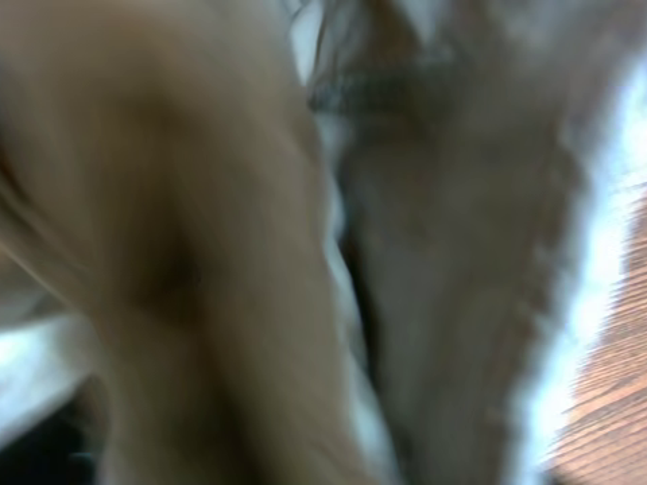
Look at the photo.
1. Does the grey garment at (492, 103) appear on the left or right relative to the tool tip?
Right
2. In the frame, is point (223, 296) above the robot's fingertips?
Yes
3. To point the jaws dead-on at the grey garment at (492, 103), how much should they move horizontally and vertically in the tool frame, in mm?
96 mm to the right, then 45 mm up
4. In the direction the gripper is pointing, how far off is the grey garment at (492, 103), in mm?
Approx. 118 mm
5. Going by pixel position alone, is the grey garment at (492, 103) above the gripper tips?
Yes
